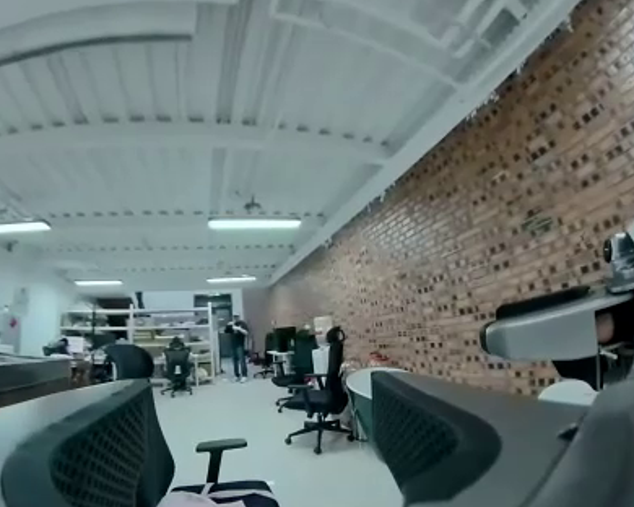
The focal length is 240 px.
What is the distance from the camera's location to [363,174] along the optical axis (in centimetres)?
299.7

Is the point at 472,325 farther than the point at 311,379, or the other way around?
the point at 311,379

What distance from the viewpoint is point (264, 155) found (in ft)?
8.002

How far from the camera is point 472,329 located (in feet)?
5.764

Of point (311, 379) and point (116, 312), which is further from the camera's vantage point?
point (116, 312)

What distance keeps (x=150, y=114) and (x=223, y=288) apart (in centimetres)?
443.7

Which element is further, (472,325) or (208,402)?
(208,402)

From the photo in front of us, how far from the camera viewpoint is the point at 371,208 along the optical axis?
290.6cm

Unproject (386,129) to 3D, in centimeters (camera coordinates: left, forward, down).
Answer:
(-74.7, 240.6, -127.8)

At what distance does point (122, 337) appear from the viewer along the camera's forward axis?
14.323 ft

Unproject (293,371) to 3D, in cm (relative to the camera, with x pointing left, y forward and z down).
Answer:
(35.0, 390.7, 200.8)

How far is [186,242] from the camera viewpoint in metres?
4.195

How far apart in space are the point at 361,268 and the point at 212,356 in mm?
4285

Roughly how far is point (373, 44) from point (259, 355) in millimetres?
6498

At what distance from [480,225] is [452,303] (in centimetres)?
65.2

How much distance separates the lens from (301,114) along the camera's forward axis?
203.2cm

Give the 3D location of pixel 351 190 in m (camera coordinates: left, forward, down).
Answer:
(-0.485, 3.308, -0.846)

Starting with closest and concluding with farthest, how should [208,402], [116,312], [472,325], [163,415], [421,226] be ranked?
[472,325] → [421,226] → [163,415] → [208,402] → [116,312]

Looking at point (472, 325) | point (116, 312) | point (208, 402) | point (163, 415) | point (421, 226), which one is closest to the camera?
point (472, 325)

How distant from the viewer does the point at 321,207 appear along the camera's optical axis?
3.882m

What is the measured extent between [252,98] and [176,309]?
15.813ft

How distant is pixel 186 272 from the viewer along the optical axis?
5.025 m

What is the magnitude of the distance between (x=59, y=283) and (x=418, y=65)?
6954 mm
